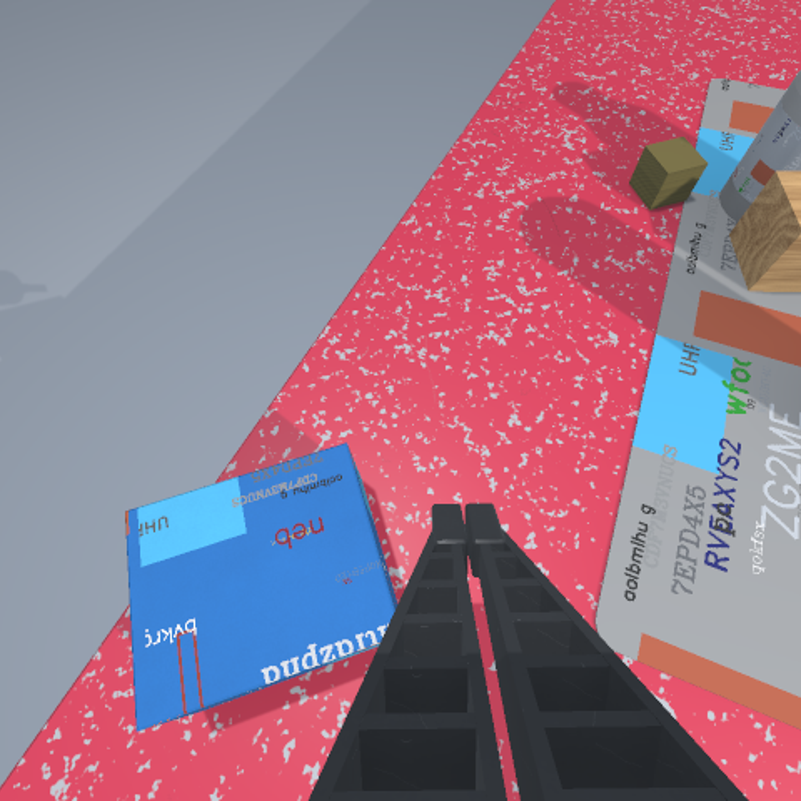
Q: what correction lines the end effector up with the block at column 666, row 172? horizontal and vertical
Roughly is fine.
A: In the plane at right angles to the fingers, the tool must move to align with the block at column 666, row 172 by 5 inches right and 4 inches up.
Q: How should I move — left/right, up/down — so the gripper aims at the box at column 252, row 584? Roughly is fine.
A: The gripper is lined up with the box at column 252, row 584 once it moves 3 inches left and 2 inches down.
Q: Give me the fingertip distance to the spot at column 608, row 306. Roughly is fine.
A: Right now, the spot at column 608, row 306 is 8 inches from the gripper tips.
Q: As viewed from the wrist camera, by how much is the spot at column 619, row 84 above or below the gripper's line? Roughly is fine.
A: Aligning the fingers with the spot at column 619, row 84, as seen in the wrist camera, takes a vertical move of 8 inches up.
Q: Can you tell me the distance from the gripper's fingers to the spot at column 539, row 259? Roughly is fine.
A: The gap from the gripper tips to the spot at column 539, row 259 is around 9 inches.
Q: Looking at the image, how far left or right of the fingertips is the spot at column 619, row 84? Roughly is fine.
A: The horizontal offset in the image from the tool tip to the spot at column 619, row 84 is 6 inches right.
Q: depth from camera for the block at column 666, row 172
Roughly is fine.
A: In this image, the depth of the block at column 666, row 172 is roughly 11 inches.
